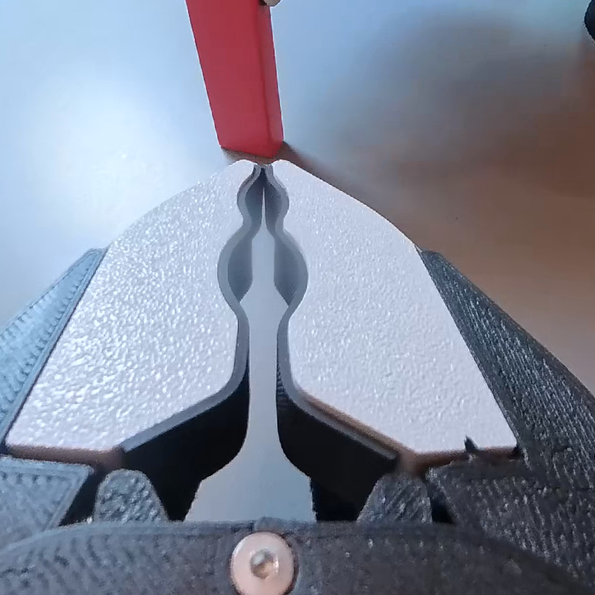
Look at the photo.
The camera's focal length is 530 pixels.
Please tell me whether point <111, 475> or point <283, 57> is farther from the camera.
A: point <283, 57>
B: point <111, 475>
A
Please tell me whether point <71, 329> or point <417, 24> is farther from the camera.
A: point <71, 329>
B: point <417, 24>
B
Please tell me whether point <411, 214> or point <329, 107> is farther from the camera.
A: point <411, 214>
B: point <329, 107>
B
